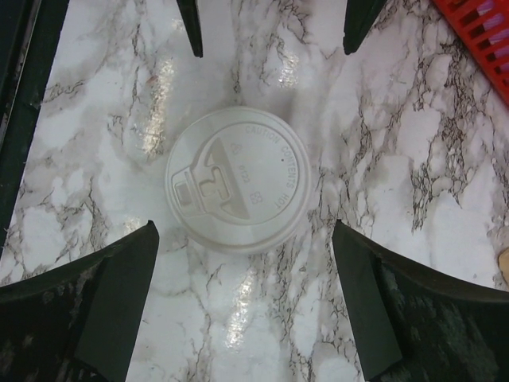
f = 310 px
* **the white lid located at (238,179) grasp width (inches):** 3
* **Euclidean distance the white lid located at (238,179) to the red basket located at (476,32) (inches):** 11
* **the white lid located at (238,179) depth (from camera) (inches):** 7
